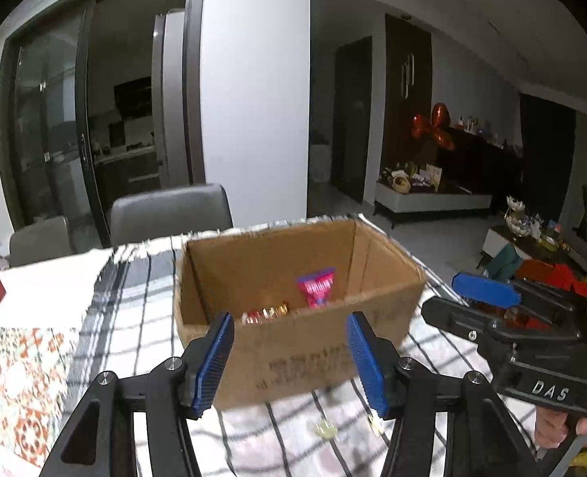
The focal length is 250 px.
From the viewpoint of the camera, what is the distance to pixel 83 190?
3.659 ft

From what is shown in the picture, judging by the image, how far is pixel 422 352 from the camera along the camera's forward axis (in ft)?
0.969

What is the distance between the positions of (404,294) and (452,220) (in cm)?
309.1

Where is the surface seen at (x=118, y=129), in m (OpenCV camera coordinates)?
(-2.482, -1.612, 2.602)

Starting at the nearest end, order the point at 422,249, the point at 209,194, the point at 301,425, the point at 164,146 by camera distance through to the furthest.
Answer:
the point at 301,425 < the point at 209,194 < the point at 164,146 < the point at 422,249

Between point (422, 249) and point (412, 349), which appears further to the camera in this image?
point (422, 249)

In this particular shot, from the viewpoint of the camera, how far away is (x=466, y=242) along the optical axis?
83.53 inches

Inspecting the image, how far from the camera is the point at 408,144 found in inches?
90.70

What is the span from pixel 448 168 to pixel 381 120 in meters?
1.031

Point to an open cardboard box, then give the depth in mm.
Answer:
(293, 353), 193 mm

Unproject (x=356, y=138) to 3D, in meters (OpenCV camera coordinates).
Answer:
(0.771, -1.232, 2.763)

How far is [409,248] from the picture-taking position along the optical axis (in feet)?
6.527

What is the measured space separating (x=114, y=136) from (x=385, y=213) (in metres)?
3.738

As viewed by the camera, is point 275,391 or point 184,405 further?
point 275,391

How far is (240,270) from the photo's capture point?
1.007 ft

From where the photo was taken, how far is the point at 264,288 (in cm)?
33.1

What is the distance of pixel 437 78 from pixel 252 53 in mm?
2308

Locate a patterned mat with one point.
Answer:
(16, 377)

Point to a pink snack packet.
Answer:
(317, 288)

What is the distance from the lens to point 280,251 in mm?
312
